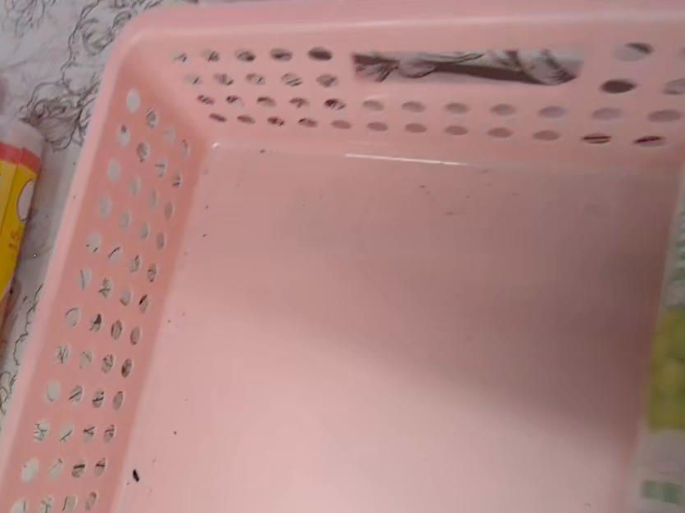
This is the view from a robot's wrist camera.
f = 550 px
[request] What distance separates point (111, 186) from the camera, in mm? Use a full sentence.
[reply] Measured from the camera, point (111, 186) is 214 mm away.
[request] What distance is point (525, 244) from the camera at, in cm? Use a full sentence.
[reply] Point (525, 244) lies at roughly 24.7 cm from the camera.
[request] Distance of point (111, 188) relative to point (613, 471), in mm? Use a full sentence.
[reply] distance from point (613, 471) to point (111, 188) is roughly 206 mm
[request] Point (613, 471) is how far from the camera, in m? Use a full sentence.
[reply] Measured from the camera, point (613, 471) is 0.221 m away.
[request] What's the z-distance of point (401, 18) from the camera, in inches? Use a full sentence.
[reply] Measured from the camera, point (401, 18) is 7.5 in away.
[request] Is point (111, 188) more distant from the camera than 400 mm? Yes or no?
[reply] no
